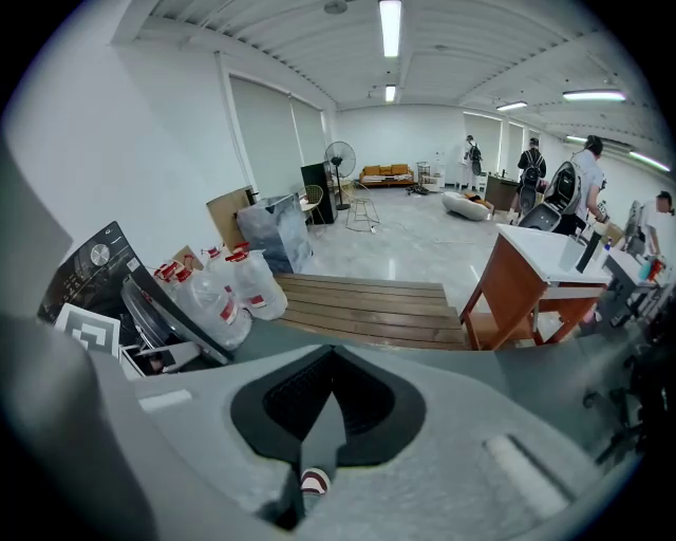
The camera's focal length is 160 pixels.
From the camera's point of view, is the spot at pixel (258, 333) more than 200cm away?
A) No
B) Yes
A)

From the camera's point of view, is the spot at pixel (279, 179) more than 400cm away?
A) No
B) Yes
A)

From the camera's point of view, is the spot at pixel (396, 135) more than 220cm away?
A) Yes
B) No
A)

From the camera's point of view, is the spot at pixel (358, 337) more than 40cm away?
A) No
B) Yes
B)

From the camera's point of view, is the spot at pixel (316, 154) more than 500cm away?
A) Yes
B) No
B)

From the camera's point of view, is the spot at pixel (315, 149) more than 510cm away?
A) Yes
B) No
B)

